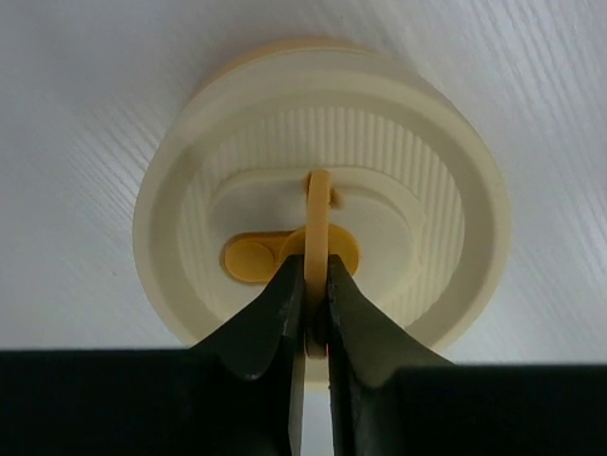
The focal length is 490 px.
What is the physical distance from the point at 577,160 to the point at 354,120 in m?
0.14

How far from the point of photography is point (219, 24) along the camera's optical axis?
0.17 meters

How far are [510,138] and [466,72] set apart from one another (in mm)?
37

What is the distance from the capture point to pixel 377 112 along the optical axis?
0.13 metres

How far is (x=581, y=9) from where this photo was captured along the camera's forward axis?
0.18 m

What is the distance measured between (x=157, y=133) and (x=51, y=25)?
0.05 meters

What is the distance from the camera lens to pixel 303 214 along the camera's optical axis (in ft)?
0.48

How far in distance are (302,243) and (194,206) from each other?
35 millimetres

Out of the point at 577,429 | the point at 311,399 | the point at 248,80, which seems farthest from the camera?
the point at 311,399

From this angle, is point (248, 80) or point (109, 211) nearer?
point (248, 80)

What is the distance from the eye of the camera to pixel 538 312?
0.843 feet

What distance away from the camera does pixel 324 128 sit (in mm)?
132

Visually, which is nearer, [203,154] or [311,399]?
[203,154]

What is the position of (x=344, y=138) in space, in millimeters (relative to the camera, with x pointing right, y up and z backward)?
(11, 25, -133)

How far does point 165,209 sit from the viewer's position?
0.15m

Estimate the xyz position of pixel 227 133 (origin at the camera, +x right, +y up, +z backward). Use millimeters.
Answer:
(-21, 26, -134)

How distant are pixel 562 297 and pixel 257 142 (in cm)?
19.9

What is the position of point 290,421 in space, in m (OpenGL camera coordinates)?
(-0.002, -0.032, -0.083)

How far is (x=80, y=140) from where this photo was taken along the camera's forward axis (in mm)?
192

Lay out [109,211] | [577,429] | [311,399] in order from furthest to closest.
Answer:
[311,399], [109,211], [577,429]

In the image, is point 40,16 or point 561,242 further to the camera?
point 561,242

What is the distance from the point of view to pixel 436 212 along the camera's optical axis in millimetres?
145

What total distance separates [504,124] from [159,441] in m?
0.20
